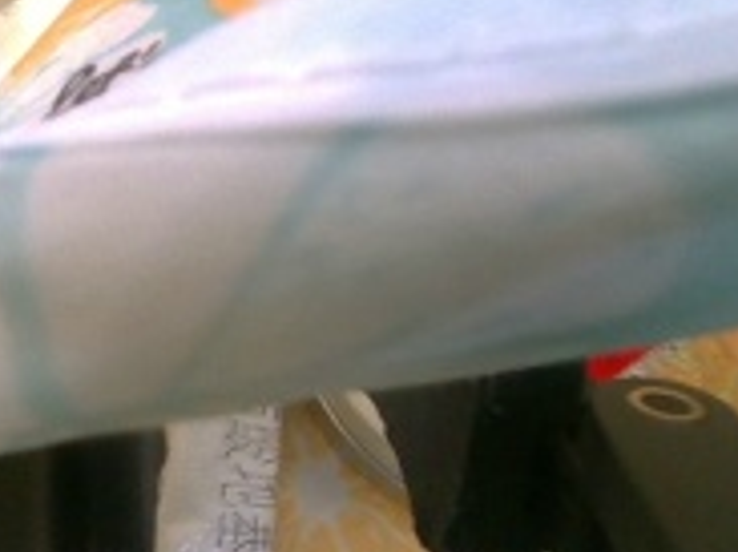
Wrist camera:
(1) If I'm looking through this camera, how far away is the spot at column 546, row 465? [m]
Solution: Approximately 0.087 meters.
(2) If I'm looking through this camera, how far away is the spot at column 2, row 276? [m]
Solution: Approximately 0.053 meters.
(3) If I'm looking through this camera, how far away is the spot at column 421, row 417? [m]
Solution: Approximately 0.096 meters.
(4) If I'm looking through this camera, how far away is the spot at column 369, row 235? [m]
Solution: Approximately 0.055 meters.
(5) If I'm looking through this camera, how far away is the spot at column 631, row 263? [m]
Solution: Approximately 0.059 meters.
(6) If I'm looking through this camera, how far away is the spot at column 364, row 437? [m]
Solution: Approximately 0.143 meters.
